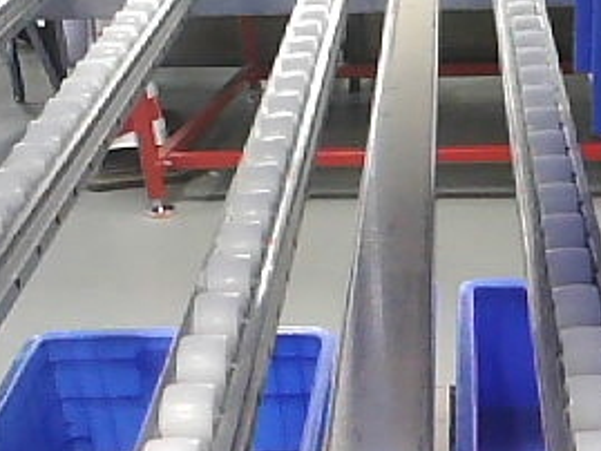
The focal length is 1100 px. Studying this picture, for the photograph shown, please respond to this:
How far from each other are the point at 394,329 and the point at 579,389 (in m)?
0.086

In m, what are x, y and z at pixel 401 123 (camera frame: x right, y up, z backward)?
(0.065, 0.066, -0.712)

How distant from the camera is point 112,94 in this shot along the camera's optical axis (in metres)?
0.827

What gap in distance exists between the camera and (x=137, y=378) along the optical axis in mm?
1257

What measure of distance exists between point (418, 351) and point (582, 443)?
0.079m

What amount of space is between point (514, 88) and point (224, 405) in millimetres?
418

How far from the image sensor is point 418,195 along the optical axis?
0.618m

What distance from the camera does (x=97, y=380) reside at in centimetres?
126.5

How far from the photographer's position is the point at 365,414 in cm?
44.2

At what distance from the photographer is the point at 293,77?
32.63 inches

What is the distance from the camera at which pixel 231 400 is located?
43.9 centimetres

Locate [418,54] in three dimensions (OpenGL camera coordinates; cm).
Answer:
(8.8, 12.7, -82.1)

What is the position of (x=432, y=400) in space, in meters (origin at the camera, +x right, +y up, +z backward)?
(0.054, -0.073, -0.453)

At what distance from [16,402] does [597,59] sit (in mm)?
755

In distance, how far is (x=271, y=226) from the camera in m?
0.582

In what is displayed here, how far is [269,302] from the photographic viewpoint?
0.528 m
